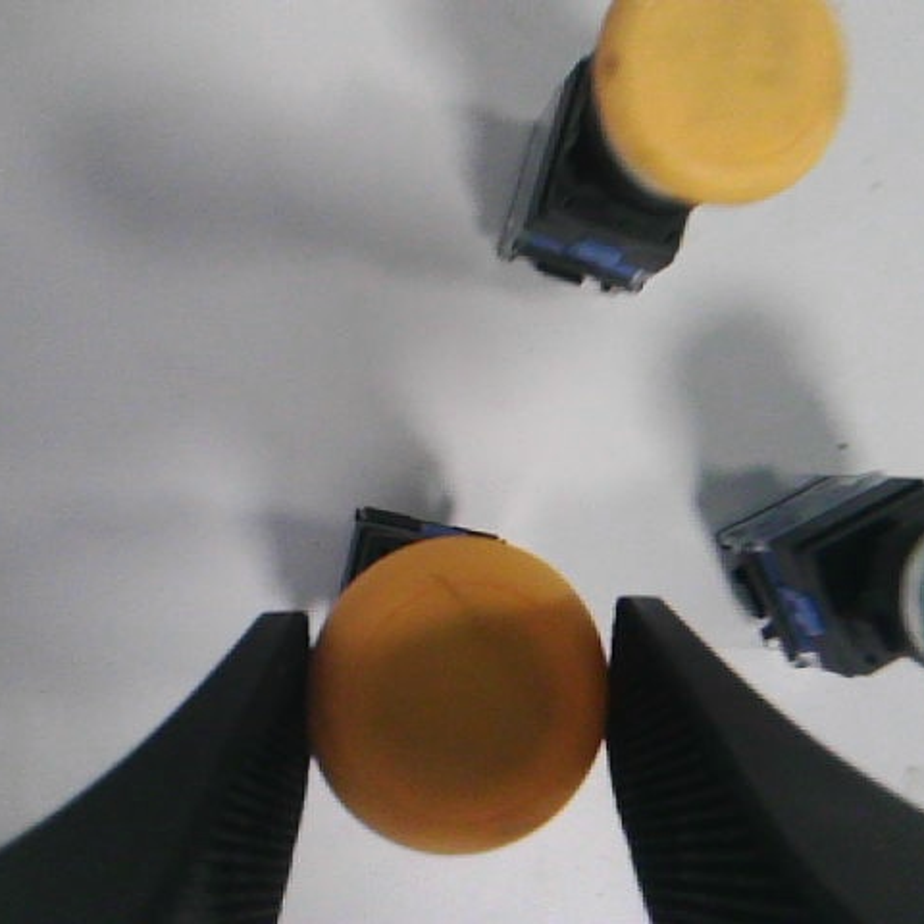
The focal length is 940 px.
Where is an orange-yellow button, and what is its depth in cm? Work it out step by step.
Location: (720, 95)
Edge pixels: (595, 102), (842, 102)
Apparent span = 842 − 595 = 247 px
Actual span ≈ 3.7 cm
Depth = focal length × actual span ÷ apparent span = 940 × 3.7 ÷ 247 = 14.1 cm
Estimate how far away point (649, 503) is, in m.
0.220
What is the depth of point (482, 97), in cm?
21.5
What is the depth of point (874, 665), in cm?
18.2
